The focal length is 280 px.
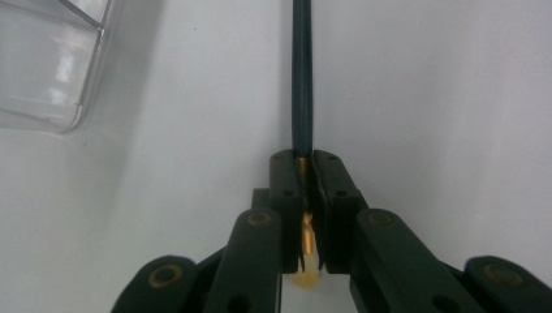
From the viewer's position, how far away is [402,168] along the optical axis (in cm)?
11.2

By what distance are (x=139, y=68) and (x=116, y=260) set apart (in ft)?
0.25

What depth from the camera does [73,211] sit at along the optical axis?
109 millimetres

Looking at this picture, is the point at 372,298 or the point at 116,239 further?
the point at 116,239

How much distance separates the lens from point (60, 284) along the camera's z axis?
0.356ft

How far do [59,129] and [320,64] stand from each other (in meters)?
0.10

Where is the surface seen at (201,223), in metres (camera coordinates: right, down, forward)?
(-0.029, 0.026, 0.110)

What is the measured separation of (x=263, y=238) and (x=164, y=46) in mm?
88

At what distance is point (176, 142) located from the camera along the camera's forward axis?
0.361ft

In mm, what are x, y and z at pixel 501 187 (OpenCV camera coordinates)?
(91, 12, 113)

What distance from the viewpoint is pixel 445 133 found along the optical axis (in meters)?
0.11

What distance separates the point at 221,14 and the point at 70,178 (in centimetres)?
8.7

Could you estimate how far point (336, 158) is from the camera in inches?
3.52

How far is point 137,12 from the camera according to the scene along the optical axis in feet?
0.36

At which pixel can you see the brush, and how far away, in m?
(301, 78), 0.100 m

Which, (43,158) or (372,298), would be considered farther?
(43,158)

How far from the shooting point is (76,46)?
4.24 inches
